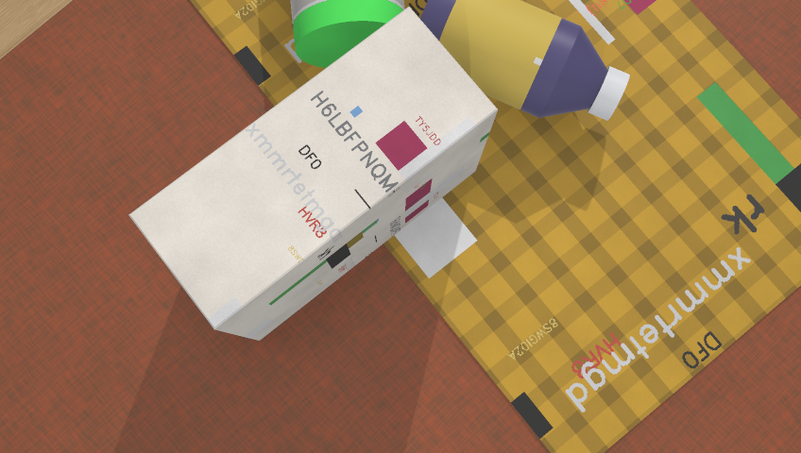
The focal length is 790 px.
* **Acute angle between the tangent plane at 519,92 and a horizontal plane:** 66 deg
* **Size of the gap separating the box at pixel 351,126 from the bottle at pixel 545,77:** 0.9 centimetres
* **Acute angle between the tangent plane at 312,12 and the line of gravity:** 53 deg
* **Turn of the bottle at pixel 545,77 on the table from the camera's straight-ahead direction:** 65 deg
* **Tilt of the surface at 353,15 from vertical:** 84 deg
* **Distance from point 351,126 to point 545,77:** 13.5 centimetres
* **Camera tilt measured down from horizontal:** 79 deg
